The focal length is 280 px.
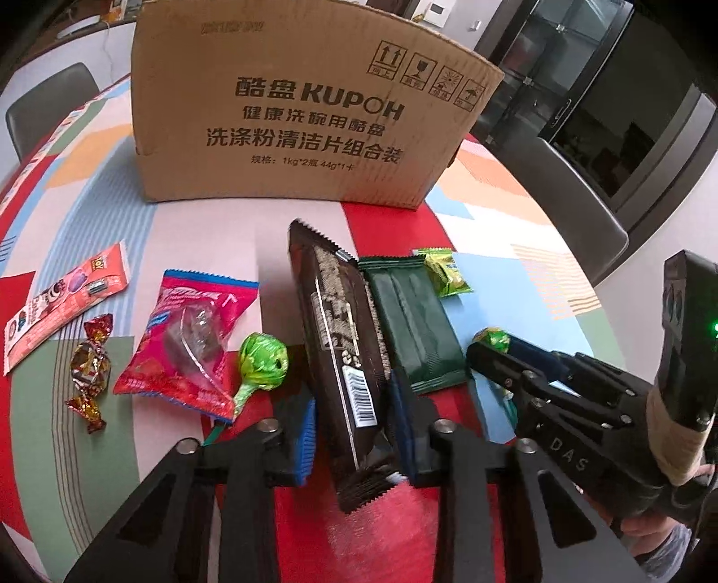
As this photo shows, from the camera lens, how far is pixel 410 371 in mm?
142

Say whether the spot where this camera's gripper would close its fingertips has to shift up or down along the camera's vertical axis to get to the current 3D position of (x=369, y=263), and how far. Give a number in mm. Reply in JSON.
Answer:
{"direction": "up", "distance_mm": 60}

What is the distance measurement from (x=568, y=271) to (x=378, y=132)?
1.125 feet

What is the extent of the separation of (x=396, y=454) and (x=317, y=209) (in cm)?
17.2

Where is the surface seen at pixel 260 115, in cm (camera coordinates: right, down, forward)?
(-5.5, -11.0, 12.5)

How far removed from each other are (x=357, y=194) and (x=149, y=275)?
0.528ft

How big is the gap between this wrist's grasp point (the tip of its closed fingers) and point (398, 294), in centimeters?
5.8

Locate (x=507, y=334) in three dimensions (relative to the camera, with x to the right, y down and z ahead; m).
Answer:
(0.099, 0.019, 0.161)

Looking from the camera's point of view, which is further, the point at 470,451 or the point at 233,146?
the point at 233,146

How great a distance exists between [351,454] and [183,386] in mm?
68

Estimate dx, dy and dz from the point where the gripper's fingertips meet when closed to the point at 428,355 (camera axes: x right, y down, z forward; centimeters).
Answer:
(4.1, -0.6, 2.0)

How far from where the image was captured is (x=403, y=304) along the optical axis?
161mm

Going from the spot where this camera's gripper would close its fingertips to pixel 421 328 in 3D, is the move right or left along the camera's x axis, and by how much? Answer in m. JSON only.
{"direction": "right", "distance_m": 0.038}

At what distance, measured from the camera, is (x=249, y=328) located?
0.444 ft

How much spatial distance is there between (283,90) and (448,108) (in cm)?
10.6

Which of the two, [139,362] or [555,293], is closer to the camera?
[139,362]

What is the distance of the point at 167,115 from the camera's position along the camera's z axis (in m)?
0.102

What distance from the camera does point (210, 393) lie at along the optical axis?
92mm

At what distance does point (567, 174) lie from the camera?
1.441ft

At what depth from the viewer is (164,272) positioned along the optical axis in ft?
0.407

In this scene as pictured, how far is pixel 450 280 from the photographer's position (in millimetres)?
181

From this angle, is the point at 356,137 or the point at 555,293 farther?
the point at 555,293

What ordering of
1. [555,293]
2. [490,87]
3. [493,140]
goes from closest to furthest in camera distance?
1. [490,87]
2. [555,293]
3. [493,140]

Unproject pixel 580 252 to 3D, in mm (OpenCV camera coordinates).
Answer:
(470, -110, 428)

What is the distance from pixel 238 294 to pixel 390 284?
0.286 ft

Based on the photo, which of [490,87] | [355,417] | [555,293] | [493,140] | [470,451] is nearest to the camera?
[470,451]

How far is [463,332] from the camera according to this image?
0.180 metres
